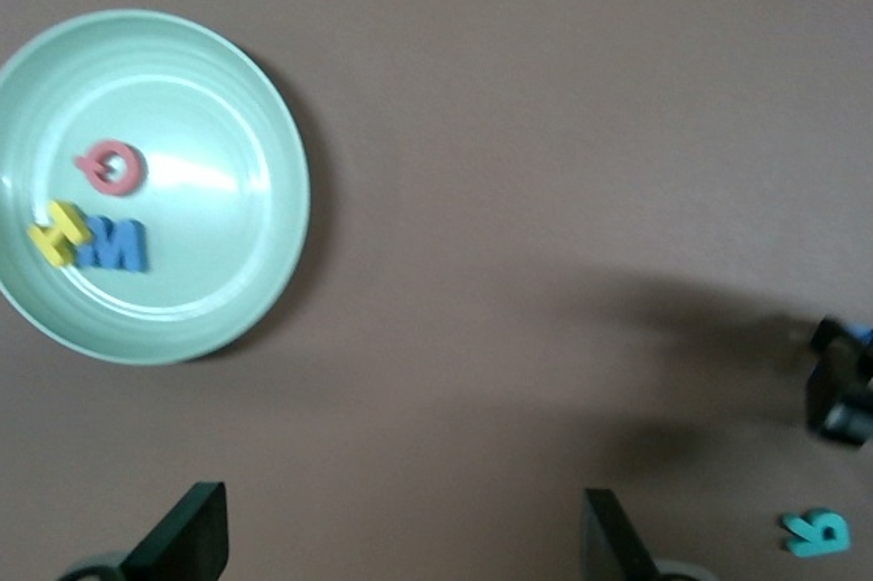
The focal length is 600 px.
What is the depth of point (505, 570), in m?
0.38
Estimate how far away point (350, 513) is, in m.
0.38
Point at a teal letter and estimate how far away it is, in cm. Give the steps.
Location: (817, 533)
Endpoints: (811, 510), (819, 555)
Apparent span = √((819 − 811)² + (555 − 510)²) = 46 px
Actual span ≈ 2.7 cm
Depth = focal length × actual span / apparent span = 600 × 2.7 / 46 = 35.2 cm
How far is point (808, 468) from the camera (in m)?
0.37
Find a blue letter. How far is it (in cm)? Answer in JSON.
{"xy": [112, 244], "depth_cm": 35.7}
